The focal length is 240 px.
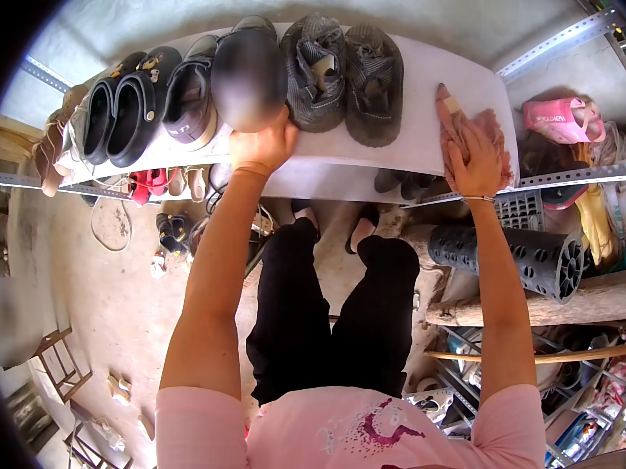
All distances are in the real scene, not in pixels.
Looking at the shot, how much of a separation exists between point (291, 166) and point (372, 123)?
0.576m

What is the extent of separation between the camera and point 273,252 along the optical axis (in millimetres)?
572

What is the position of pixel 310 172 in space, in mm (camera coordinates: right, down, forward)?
(-13, -221, 841)

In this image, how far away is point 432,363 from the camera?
3.524ft

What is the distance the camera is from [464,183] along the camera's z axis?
1.110ft

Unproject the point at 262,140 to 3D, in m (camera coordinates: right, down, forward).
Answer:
(-0.071, -0.127, 0.307)

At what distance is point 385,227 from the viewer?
0.991 metres

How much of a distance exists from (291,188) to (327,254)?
0.331 meters

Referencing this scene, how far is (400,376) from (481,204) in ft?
1.465

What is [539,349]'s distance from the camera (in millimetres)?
703

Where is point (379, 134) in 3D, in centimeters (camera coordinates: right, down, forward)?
(9.0, -14.2, 31.2)

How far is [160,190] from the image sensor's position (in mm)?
799

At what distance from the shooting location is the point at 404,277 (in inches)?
22.15

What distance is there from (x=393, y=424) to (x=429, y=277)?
3.310 feet

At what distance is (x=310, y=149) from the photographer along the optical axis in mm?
354

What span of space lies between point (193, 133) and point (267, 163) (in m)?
0.121

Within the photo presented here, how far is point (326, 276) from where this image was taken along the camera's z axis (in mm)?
1007
